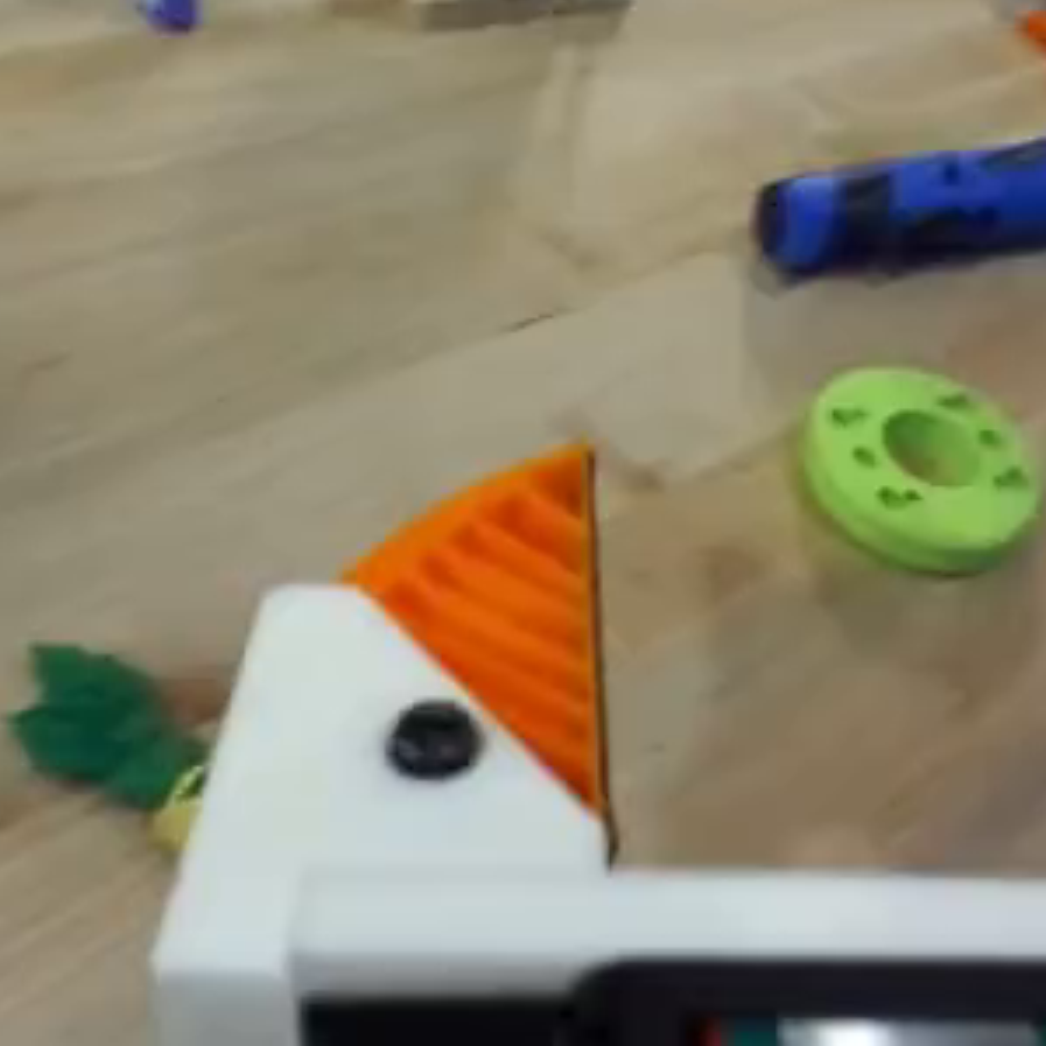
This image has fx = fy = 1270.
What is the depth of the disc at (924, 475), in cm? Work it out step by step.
True size ≈ 8.7 cm
Edges: (831, 382), (999, 550)
Size in the image = √((999 − 831)² + (550 − 382)²) = 238 px
Depth = focal length × true size ÷ size in the image = 1270 × 8.7 ÷ 238 = 46.4 cm
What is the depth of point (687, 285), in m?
0.534
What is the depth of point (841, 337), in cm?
53.4
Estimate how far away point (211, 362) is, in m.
0.446
